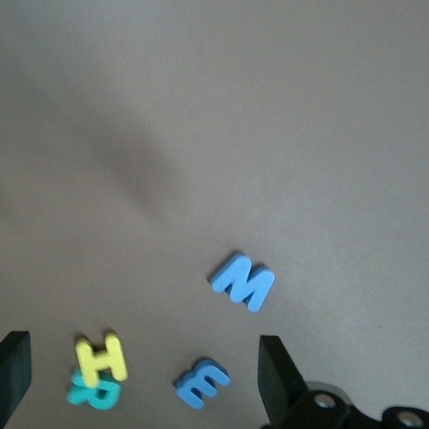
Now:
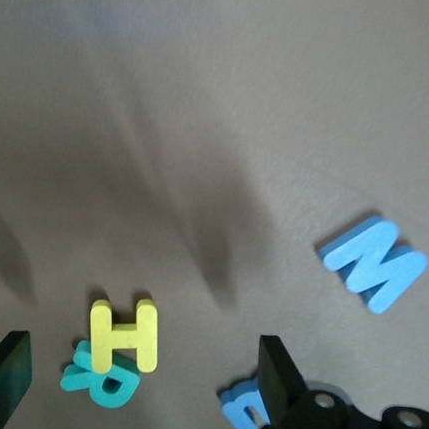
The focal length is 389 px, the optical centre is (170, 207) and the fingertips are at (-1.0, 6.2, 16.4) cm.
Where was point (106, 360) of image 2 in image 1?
[93, 378]
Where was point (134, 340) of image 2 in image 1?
[108, 361]
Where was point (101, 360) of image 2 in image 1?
[90, 378]
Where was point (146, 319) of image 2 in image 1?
[112, 346]
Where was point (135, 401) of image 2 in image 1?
[120, 401]
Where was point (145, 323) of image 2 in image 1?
[112, 348]
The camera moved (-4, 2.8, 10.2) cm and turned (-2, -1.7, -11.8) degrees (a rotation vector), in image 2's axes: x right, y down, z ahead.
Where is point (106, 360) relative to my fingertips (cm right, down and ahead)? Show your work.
Match in image 1: (93, 378)
Lens distortion: small, but there's too little parallax to triangulate reliably
Depth by eye ≈ 17.8 cm
Right of the camera = (x - centre x) × depth / focal length = (106 - 170) × 17.8 / 389 = -2.9 cm
Down from the camera = (y - centre y) × depth / focal length = (360 - 207) × 17.8 / 389 = 7.0 cm
Offset = (right, down, depth) - fingertips = (-2.9, 7.0, 17.8) - (-1.0, 6.2, 16.4) = (-1.9, 0.8, 1.4) cm
Would closing now pinch that exact spot? maybe
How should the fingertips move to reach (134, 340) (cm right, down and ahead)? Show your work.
Match in image 1: (108, 361)
Lens distortion: small
With the camera's turn undone = (108, 361) rotated by (2, 1.7, 11.8) degrees = (92, 330)
Parallax in x = 92 - 134 = -42 px
Pixels from centre = 92 - 170 = -78 px
Depth = (focal length × move right - pixels from centre × move ahead) / parallax = (389 × (-4) - (-78) × 10.2) / (-42) = (-1556 - (-795.6)) / (-42) = -760.4 / (-42) = 18.1 cm
Right of the camera = (x - centre x) × depth / focal length = (134 - 170) × 18.1 / 389 = -1.7 cm
Down from the camera = (y - centre y) × depth / focal length = (340 - 207) × 18.1 / 389 = 6.2 cm
Offset = (right, down, depth) - fingertips = (-1.7, 6.2, 18.1) - (-1.0, 6.2, 16.4) = (-0.7, 0.0, 1.7) cm
Would closing now pinch that exact spot? no
